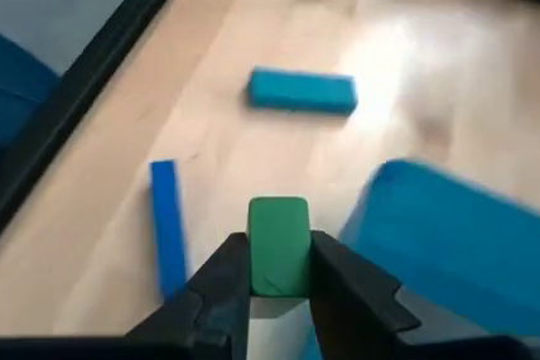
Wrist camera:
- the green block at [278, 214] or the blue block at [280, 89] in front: The green block.
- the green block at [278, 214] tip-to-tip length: 2.4 cm.
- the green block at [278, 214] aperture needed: 1.4 cm.
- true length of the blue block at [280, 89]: 7.2 cm.
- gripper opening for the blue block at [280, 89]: 2.5 cm.
